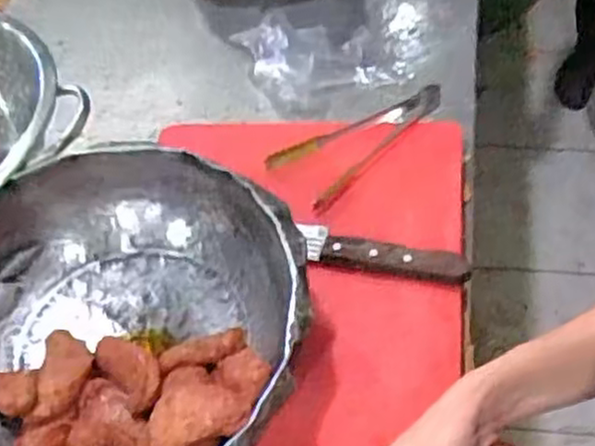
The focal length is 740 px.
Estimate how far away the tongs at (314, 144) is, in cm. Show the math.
Endpoints: (266, 168), (440, 93)
Actual span ≈ 18.4 cm
Apparent span = √((440 - 266)² + (168 - 93)²) = 189 px
Distance from the camera = focal length × actual span / apparent span = 740 × 18.4 / 189 = 72.0 cm
